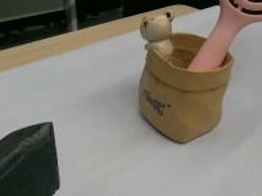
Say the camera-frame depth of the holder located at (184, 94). 23.7 cm.
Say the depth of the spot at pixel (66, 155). 25.4 cm.
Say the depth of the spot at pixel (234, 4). 23.9 cm.
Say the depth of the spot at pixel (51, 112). 30.4 cm.
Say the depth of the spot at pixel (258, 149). 26.3 cm.
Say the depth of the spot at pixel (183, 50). 29.0 cm.
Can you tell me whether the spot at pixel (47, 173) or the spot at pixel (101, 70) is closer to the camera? The spot at pixel (47, 173).
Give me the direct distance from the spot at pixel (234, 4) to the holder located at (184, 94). 8.7 cm.
